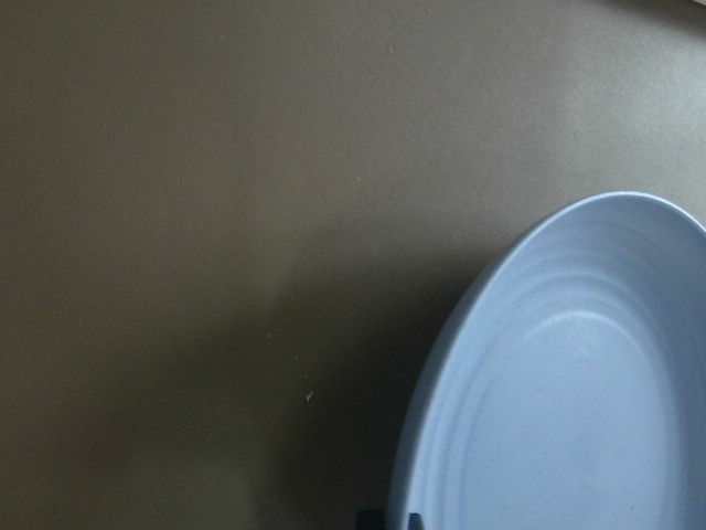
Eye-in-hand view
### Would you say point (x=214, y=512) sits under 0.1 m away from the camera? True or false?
False.

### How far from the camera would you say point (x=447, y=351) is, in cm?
Roughly 16.0 cm from the viewpoint.

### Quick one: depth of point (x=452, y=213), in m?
Estimated at 0.202 m.

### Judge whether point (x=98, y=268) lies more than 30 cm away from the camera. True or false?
False.

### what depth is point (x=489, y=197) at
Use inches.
Around 8.2 in.

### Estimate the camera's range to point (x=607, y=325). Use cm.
Somewhere near 20.9 cm.

